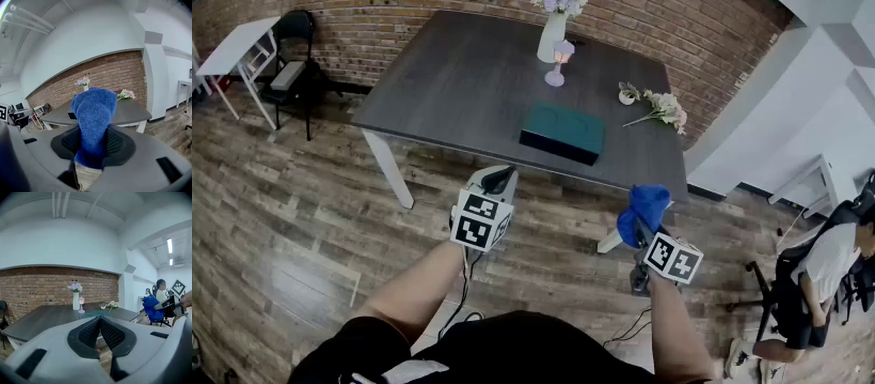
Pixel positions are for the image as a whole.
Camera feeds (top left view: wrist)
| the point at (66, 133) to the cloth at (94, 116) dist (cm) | 4.7 |
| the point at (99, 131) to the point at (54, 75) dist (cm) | 148.6 |
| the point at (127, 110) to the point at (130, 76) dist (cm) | 78.0 |
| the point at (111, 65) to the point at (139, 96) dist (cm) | 79.6 |
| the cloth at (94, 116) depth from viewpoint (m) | 0.085 |
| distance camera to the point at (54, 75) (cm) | 108.6 |
